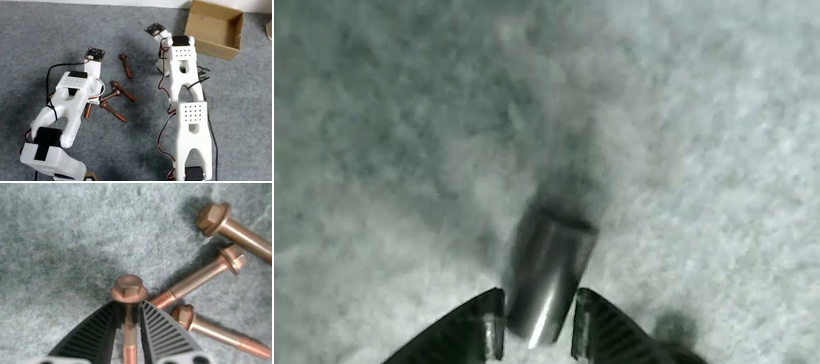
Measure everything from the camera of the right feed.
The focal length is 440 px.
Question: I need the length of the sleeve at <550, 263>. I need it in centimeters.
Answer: The physical length of the sleeve at <550, 263> comes to roughly 3.8 cm.

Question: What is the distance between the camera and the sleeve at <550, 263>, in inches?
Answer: The sleeve at <550, 263> is at a depth of 4.7 in.

